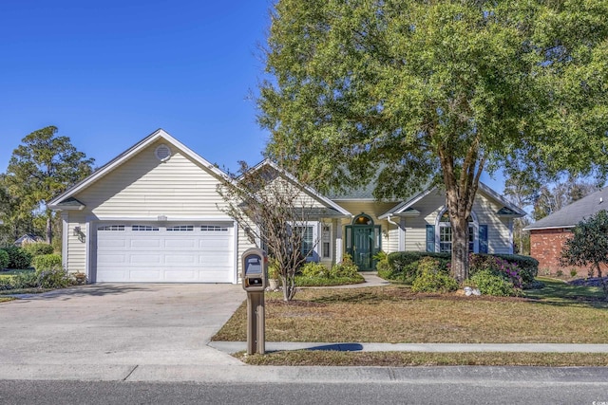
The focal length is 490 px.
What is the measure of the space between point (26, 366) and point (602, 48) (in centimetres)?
1202

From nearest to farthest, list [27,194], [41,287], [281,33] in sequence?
[281,33]
[41,287]
[27,194]

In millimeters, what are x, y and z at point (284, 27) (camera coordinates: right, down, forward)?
(-528, -4764, 13391)

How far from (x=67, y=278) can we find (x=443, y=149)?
1336cm

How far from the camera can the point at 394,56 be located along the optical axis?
1234 centimetres

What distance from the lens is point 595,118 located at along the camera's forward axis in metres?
9.68

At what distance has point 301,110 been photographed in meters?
12.6

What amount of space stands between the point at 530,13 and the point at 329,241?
472 inches

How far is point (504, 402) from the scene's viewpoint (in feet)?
18.4

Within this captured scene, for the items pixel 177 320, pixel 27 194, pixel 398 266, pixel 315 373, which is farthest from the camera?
pixel 27 194

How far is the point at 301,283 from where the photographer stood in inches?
674

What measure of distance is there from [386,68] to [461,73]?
6.75 ft

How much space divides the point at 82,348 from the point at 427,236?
1667 cm

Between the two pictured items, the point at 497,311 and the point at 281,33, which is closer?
the point at 497,311

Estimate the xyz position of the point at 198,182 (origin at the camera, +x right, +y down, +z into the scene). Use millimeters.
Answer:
(-3930, -740, 18328)

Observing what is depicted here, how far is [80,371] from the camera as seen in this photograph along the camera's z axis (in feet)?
21.8

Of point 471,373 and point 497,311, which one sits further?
point 497,311

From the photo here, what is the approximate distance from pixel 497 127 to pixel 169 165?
11.9 metres

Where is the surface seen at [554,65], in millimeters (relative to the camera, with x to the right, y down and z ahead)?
(5598, -3059, 11047)

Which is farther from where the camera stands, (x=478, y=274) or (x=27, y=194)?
(x=27, y=194)

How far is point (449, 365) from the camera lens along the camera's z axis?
6.74 metres

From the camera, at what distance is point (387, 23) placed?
1280 cm

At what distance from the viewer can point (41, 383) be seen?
6.19 meters
